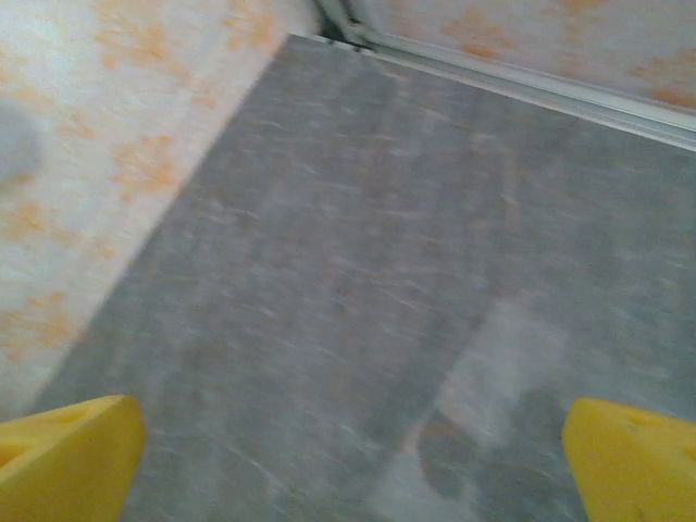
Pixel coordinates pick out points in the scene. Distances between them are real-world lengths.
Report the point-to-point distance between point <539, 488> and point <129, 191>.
Somewhere around 0.325 m.

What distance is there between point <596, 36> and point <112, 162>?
About 0.334 m.

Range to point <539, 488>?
That's 0.195 m.

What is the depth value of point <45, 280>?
Looks like 0.302 m.

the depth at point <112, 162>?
0.301 m from the camera.

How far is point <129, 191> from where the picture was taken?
0.321 m or so.

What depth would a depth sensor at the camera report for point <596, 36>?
I'd estimate 0.263 m.

